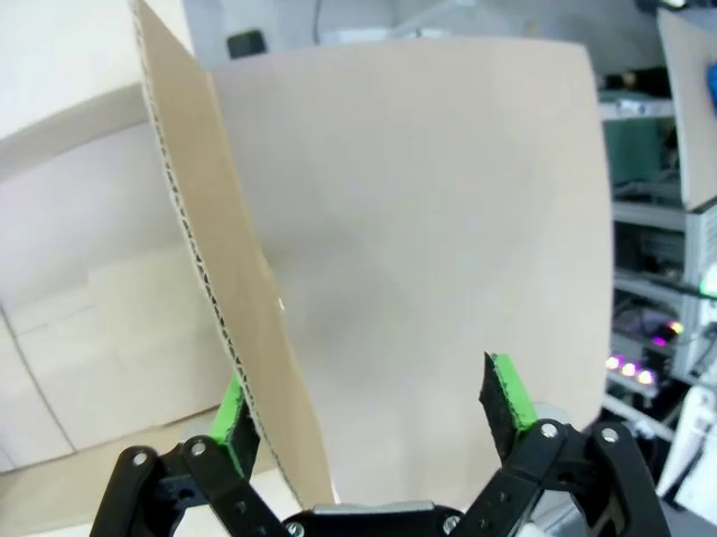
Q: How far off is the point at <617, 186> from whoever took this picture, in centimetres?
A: 142.2 centimetres
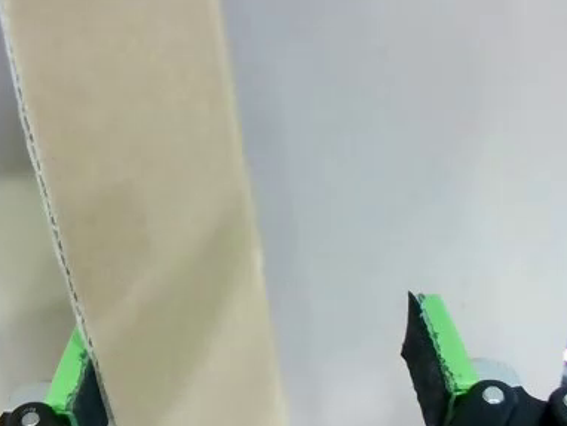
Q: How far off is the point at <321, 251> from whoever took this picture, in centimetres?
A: 38.8 centimetres
